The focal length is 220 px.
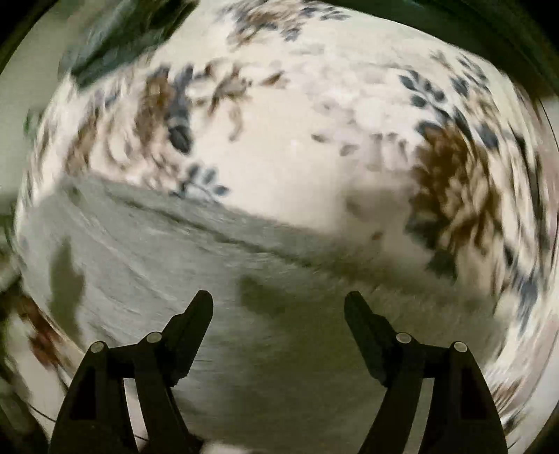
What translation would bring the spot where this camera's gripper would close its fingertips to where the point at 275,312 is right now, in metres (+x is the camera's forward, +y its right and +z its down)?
(0.029, -0.002, 0.024)

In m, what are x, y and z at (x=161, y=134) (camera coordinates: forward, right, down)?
(0.186, -0.122, -0.105)

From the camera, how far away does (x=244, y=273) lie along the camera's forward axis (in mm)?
164

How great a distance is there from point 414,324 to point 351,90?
0.629ft

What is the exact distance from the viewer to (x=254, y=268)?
0.162 metres

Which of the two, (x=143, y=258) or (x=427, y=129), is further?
(x=143, y=258)

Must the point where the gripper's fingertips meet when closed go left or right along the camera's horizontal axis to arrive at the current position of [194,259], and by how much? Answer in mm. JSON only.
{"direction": "left", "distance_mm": 71}

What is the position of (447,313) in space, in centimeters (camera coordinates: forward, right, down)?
(12.8, 14.1, 6.6)

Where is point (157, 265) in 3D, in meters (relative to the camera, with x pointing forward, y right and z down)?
(0.180, -0.114, 0.030)

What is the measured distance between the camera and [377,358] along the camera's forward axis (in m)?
0.063

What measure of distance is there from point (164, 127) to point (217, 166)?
91 mm

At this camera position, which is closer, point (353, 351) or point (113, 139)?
point (353, 351)

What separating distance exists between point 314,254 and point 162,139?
18.8 centimetres

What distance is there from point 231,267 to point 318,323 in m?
0.081

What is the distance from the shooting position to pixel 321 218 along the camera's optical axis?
0.151 m

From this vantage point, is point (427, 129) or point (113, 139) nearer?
point (427, 129)

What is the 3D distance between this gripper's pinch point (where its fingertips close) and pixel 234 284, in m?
0.050

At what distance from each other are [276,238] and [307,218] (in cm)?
2.7

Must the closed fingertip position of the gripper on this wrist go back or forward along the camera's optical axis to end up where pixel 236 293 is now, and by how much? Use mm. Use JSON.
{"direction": "forward", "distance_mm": 35}

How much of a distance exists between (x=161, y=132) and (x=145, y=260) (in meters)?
0.134

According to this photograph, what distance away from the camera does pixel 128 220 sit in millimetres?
189

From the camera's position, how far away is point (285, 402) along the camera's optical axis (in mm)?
152

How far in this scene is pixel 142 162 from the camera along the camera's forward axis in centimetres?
18.9

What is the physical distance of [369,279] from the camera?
0.145 meters

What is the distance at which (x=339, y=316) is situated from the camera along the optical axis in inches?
5.84
